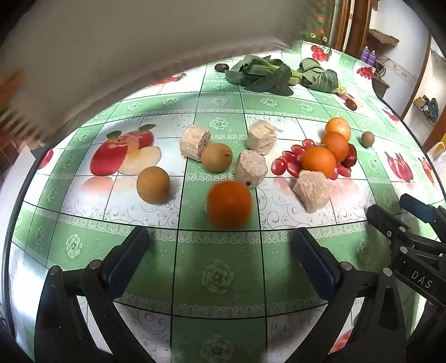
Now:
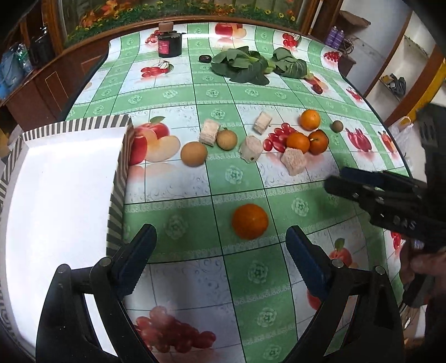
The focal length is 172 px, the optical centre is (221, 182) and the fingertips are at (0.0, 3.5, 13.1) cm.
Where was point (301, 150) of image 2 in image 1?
[323, 173]
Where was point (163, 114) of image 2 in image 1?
[154, 122]
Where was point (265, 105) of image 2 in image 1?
[284, 117]
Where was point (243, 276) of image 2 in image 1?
[194, 350]
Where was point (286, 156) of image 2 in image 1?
[300, 183]
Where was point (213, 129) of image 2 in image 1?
[195, 136]
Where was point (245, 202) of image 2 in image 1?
[224, 248]
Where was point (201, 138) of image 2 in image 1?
[181, 149]
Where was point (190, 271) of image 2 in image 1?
[126, 318]
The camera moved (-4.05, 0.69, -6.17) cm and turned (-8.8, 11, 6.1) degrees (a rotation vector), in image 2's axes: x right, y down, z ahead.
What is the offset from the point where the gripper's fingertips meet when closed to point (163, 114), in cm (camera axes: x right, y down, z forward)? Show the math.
Match in image 1: (154, 122)
Lens distortion: large, but it mostly cancels out here
Corrected for the turn = (154, 122) rotated by (8.8, -11, -6.1) degrees = (97, 93)
Disparity in x = 97 - 163 = -66 px
Pixels from centre = 97 - 221 = -124 px
Depth = (focal length * move right - pixels from centre * move ahead) / disparity = (172 * (-4.05) - (-124) * (-6.17)) / (-66) = (-696.6 - 765.08) / (-66) = -1461.68 / (-66) = 22.1 cm
Right of the camera ≈ -8.2 cm
Down from the camera ≈ -9.6 cm
From the fingertips = (right, down, depth) - fingertips = (-8.2, -9.6, 22.1) - (0.0, 3.5, 13.1) = (-8.2, -13.1, 9.0) cm
Between the fingers? no
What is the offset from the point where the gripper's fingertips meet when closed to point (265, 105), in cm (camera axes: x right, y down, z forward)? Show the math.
Match in image 1: (284, 117)
Lens distortion: large, but it mostly cancels out here
Corrected for the turn = (284, 117) rotated by (8.8, -11, -6.1) degrees = (243, 84)
Disparity in x = 243 - 265 = -22 px
Pixels from centre = 243 - 221 = 22 px
Depth = (focal length * move right - pixels from centre * move ahead) / disparity = (172 * (-4.05) - 22 * (-6.17)) / (-22) = (-696.6 - (-135.74)) / (-22) = -560.86 / (-22) = 25.5 cm
Right of the camera ≈ 7.3 cm
Down from the camera ≈ -12.6 cm
From the fingertips = (right, down, depth) - fingertips = (7.3, -12.6, 25.5) - (0.0, 3.5, 13.1) = (7.3, -16.1, 12.4) cm
Between the fingers? no
